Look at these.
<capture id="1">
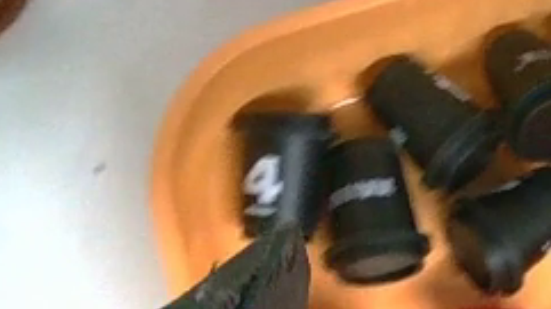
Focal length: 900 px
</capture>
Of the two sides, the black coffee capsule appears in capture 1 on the right.
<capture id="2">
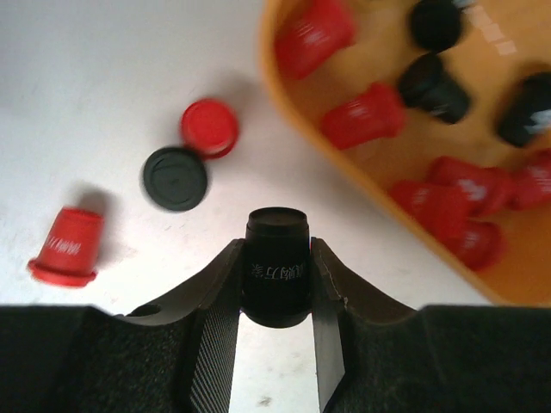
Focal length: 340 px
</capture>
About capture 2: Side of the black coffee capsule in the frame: right.
